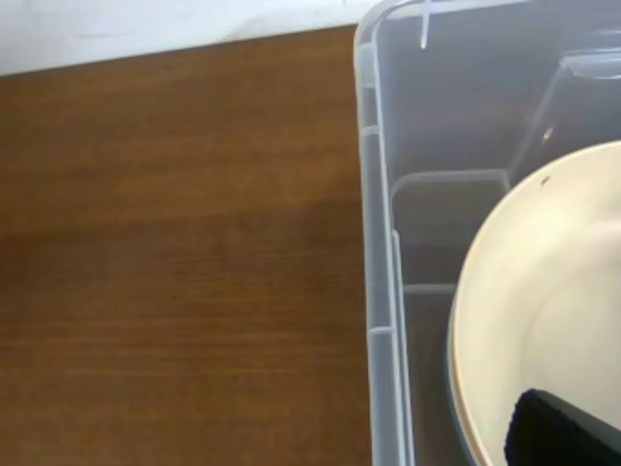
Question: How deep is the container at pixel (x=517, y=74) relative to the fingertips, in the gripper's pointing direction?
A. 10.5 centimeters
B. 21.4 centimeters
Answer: B. 21.4 centimeters

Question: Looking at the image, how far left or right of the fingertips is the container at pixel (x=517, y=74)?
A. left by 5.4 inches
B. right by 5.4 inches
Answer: B. right by 5.4 inches

